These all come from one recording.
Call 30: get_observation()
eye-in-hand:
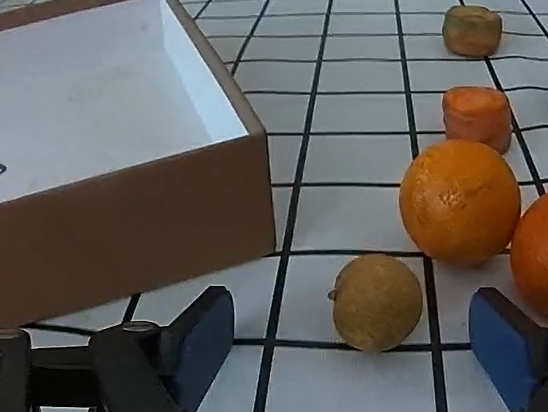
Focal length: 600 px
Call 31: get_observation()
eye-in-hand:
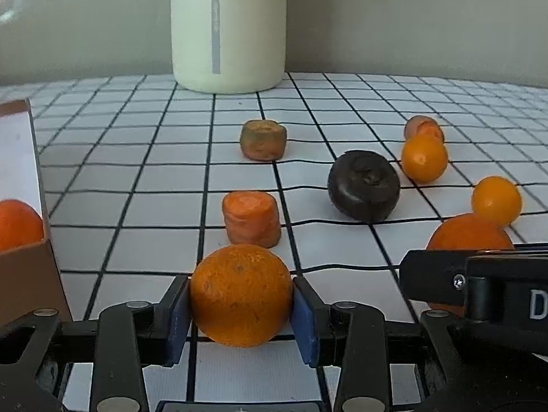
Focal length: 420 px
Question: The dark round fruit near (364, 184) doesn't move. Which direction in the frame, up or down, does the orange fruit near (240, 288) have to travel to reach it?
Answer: up

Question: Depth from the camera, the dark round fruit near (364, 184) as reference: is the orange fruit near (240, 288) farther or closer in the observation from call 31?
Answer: closer

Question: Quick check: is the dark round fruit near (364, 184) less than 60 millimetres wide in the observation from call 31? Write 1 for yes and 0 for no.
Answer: 1

